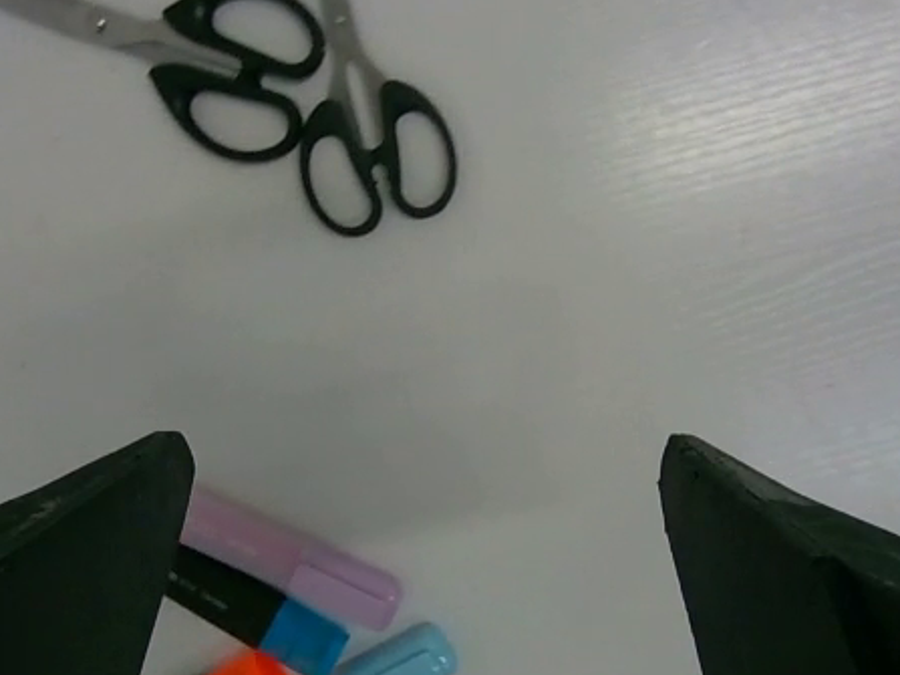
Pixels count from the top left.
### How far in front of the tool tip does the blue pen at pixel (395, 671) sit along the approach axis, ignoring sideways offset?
2.4 cm

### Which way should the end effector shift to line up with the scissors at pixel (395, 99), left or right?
left

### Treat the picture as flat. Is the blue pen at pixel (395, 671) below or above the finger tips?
below

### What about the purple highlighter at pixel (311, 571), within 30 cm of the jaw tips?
yes

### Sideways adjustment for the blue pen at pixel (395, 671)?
left: 1.8 cm

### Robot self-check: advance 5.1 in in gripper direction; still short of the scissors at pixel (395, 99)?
yes

